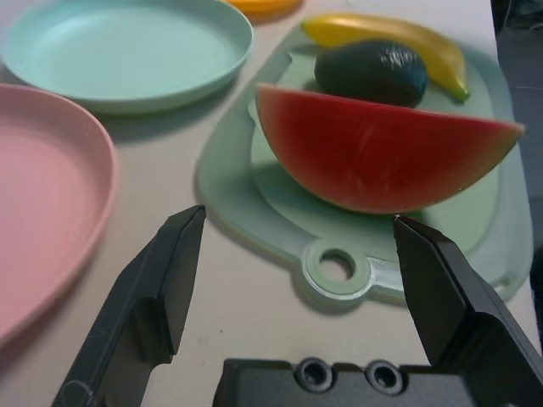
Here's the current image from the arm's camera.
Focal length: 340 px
**I want to know how far the spot at pixel <522, 241> is from the camera. (Unit: metres)**
0.205

**Between the spot at pixel <372, 342> and the spot at pixel <296, 205>, what's closest to the camera?**
spot at pixel <372, 342>

**Say whether the spot at pixel <397, 336> is located less than 0.3 m from the camera that shot this. Reply YES or NO.**
YES.

**depth check: the spot at pixel <473, 107> vs the spot at pixel <226, 291>, which is farther**
spot at pixel <473, 107>

**How far does the camera sit from the spot at pixel <246, 36> in metres?**
0.306

**Work out how far the spot at pixel <372, 342> is from the spot at pixel <226, 291>. (Unit: metres)**
0.078

**what's the real distance the spot at pixel <246, 36> to the spot at pixel <473, 107>
(Unit: metres)**
0.213

